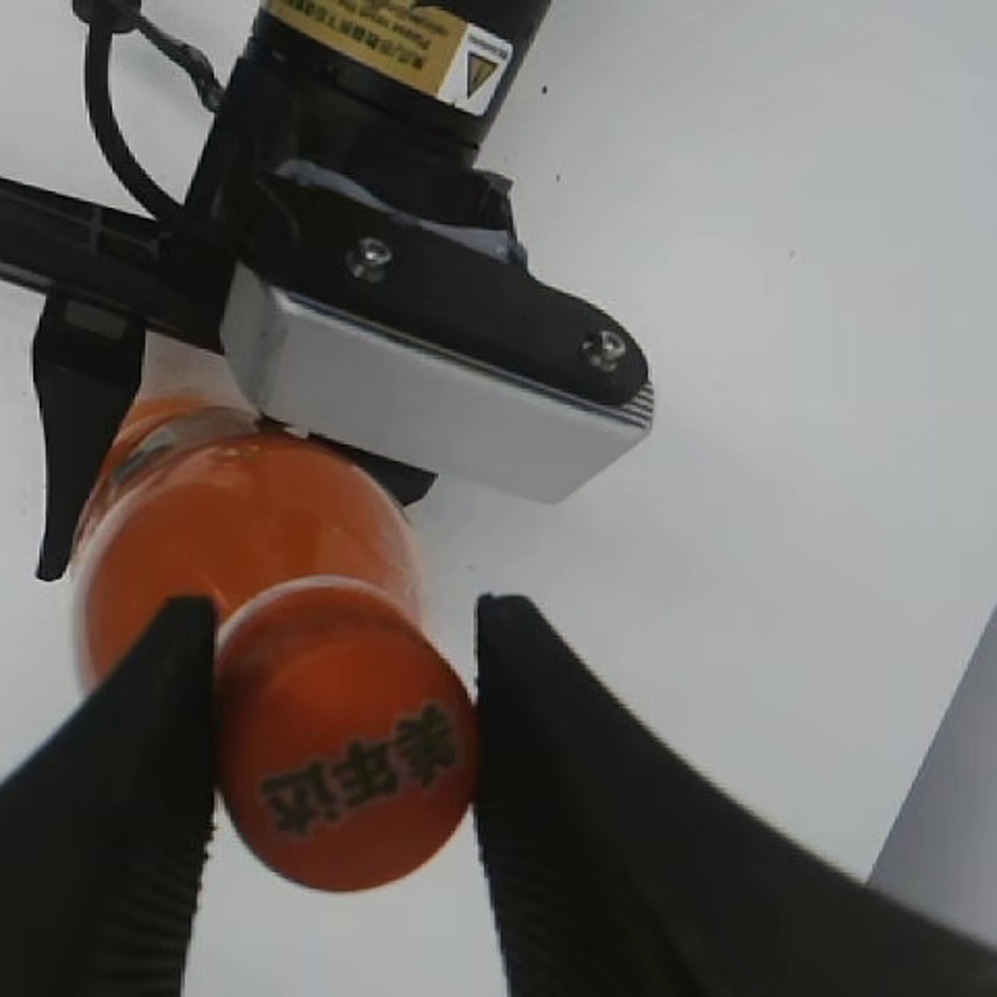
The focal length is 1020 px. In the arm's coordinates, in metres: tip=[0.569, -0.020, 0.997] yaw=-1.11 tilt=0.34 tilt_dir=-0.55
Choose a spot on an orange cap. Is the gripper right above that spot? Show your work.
Orange cap: at (343, 761)
Where the gripper would land: (350, 676)
Offset right in the image ~ -0.005 m
Offset up in the image ~ -0.003 m
Image right, in the arm's axes = (cos(yaw), sin(yaw)) = (cos(-1.11), sin(-1.11)) = (0.445, -0.896)
Image up, in the arm's axes = (-sin(yaw), cos(yaw)) = (0.896, 0.445)
Move = offset right * image right + offset up * image up = -0.005 * (0.445, -0.896) + (-0.003) * (0.896, 0.445) = (-0.005, 0.003) m
Target = tip + move = (0.569, -0.020) + (-0.005, 0.003) = (0.564, -0.017) m
Length of the move = sqrt((-0.005)**2 + 0.003**2) = 0.006 m
Lined up (within 0.02 m)? 0.006 < 0.02, so yes
